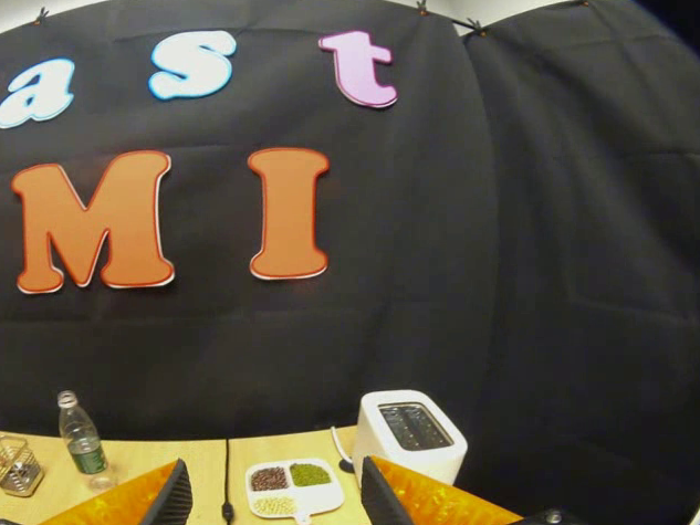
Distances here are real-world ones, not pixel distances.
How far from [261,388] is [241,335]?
140 millimetres

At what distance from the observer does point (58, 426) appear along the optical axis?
509 mm

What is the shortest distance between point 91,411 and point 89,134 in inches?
25.63

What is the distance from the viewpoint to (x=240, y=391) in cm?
64.4

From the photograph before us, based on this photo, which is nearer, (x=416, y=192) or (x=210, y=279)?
(x=210, y=279)

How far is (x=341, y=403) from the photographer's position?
28.73 inches

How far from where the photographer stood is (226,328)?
0.617 meters

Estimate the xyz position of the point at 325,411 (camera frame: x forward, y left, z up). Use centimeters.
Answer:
(72.1, 4.3, -37.0)

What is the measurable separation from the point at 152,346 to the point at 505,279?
766mm

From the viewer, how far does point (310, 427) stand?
71.9 centimetres

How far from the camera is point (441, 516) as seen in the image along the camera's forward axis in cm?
8.3

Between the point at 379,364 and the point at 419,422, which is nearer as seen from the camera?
the point at 419,422

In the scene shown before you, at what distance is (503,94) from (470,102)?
3.78 inches

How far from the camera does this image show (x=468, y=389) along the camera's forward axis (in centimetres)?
83.2

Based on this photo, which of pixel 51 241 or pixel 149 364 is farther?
pixel 149 364

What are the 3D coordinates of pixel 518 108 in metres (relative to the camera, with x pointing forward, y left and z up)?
(0.704, -0.419, 0.420)

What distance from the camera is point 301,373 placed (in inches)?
26.88

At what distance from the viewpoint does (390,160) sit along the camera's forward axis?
69.2 centimetres

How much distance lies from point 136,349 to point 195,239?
0.267 metres

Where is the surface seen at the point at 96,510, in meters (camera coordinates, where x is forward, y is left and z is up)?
(0.063, 0.075, -0.087)

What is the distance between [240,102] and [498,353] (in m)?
0.805
